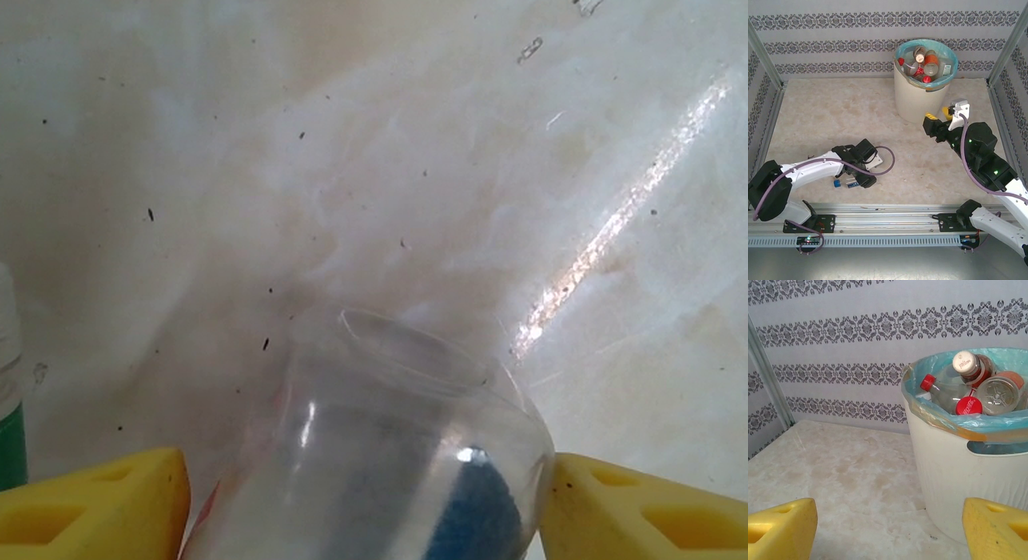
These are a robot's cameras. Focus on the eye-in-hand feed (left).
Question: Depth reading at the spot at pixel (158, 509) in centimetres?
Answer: 8.0 cm

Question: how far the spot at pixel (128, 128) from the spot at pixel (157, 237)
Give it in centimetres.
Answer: 2.5 cm

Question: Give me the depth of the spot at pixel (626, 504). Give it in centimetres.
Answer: 7.1 cm

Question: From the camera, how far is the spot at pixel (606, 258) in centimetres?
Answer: 12.3 cm

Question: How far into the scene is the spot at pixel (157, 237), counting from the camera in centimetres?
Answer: 11.9 cm

